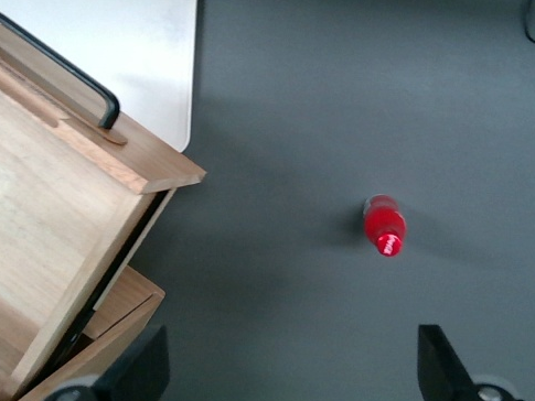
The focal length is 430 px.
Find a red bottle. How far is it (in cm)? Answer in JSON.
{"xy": [384, 223], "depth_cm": 49.7}
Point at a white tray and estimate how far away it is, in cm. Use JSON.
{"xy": [122, 24], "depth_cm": 63.8}
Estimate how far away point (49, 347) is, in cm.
42.3
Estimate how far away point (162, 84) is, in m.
0.646
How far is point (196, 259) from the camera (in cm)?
68.4
